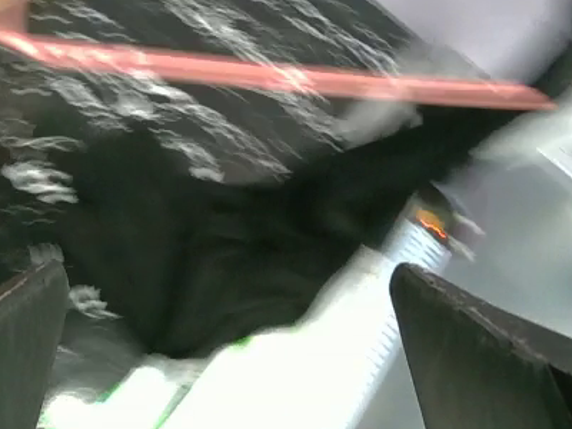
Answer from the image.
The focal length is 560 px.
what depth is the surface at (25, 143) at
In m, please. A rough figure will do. Roughly 0.50m.
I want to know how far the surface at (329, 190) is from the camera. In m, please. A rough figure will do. Roughly 0.55m.
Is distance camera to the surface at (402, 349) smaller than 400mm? No.
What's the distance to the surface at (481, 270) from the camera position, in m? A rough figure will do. Roughly 0.67m.
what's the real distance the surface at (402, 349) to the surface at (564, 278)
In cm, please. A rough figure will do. Roughly 29cm.
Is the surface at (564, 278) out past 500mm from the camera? Yes.
